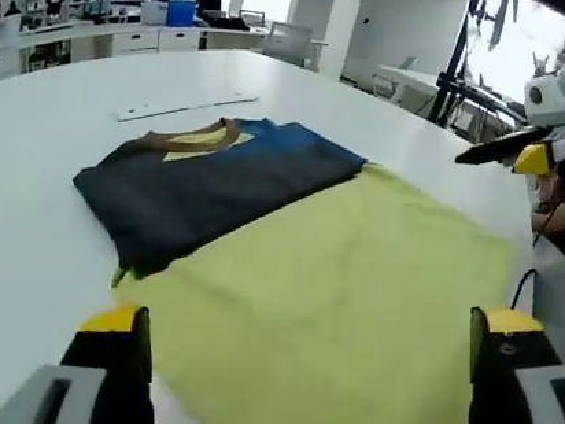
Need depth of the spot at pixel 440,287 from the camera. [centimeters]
22.5 centimeters.
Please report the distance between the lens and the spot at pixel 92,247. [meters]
0.193 meters.
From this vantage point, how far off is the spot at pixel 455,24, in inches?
128.7 inches.
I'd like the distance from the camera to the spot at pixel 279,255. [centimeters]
22.7 centimeters.
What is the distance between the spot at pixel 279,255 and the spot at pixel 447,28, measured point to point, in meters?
5.071 meters.
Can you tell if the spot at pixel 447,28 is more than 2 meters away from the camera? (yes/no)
Yes.
